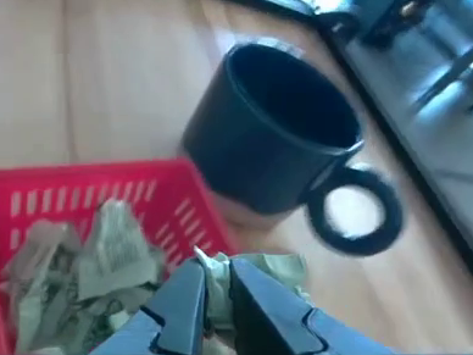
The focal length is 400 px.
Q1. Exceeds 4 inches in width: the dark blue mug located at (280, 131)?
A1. yes

